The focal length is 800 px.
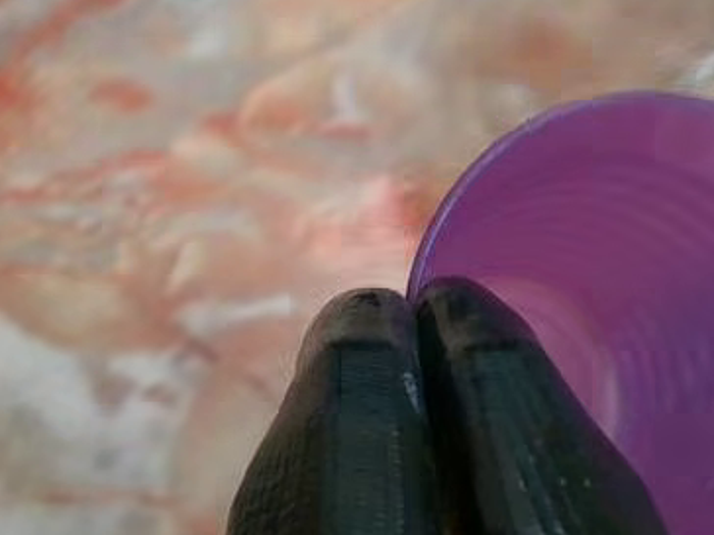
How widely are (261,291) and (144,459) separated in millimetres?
69

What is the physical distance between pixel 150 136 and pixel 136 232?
0.050 metres

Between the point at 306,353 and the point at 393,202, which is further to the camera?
the point at 393,202

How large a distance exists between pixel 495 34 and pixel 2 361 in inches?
10.12

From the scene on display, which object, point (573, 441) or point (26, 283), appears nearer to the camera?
point (573, 441)

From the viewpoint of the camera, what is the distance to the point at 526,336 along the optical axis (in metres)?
0.081

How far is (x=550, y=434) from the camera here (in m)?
0.066

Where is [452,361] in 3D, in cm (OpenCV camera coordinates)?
(0.9, 0.9, 7.8)

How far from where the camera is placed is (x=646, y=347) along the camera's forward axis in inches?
6.46

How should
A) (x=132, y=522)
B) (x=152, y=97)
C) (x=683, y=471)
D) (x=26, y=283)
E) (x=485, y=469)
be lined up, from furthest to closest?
(x=152, y=97), (x=26, y=283), (x=132, y=522), (x=683, y=471), (x=485, y=469)

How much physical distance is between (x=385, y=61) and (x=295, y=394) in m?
0.301

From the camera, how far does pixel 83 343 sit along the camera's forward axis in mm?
255

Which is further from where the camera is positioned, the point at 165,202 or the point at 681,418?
the point at 165,202

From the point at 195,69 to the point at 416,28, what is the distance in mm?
106

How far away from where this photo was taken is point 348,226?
0.294m

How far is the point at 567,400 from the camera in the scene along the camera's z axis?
0.072 metres

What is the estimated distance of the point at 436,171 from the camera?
12.45 inches

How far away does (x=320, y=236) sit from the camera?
11.43 inches

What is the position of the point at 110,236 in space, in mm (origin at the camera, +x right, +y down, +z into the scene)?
(-87, -11, 282)

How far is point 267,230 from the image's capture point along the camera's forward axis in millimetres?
290

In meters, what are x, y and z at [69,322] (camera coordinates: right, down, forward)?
(-0.094, 0.018, 0.259)

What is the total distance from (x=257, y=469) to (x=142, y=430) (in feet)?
0.598

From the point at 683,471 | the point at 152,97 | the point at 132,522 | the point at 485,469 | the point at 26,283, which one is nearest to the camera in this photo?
the point at 485,469
